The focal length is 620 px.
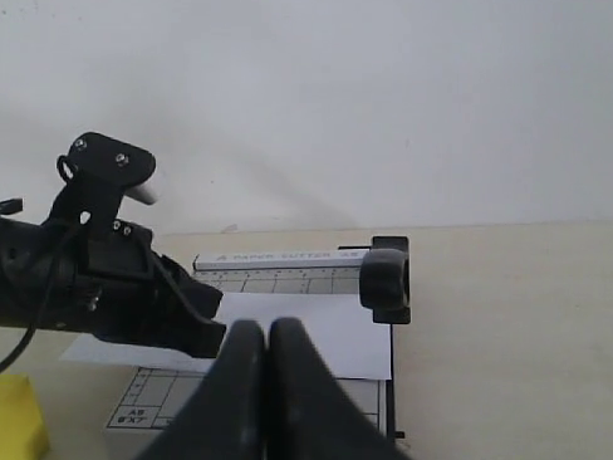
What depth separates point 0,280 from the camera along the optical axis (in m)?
0.305

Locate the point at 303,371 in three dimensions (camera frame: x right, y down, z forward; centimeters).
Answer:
(-0.1, 2.1, 9.6)

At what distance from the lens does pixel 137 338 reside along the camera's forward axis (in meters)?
0.365

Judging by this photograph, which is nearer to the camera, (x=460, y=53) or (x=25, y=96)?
(x=460, y=53)

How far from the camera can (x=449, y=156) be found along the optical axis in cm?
66.3

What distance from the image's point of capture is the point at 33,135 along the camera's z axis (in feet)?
2.349

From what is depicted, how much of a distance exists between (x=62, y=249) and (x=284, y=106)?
0.376m

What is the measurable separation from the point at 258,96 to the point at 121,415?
0.371 metres

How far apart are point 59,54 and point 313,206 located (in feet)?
1.083

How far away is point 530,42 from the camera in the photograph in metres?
0.598

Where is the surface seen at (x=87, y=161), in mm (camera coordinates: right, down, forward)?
(-123, -39, 341)

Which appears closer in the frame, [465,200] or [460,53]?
[460,53]

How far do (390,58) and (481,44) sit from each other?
0.087 meters

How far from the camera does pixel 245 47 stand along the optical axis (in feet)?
2.078

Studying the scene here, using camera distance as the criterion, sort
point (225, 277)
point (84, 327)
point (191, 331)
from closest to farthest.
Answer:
point (84, 327)
point (191, 331)
point (225, 277)

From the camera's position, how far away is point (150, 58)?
0.653 m

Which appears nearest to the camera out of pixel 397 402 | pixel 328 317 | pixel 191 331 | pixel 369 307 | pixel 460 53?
pixel 369 307

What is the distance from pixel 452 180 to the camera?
675 mm

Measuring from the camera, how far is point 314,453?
7.5cm

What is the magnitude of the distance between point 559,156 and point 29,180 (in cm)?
60.6

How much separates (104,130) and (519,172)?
18.09 inches

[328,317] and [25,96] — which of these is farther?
[25,96]

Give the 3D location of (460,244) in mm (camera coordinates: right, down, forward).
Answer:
(160, 15, 662)
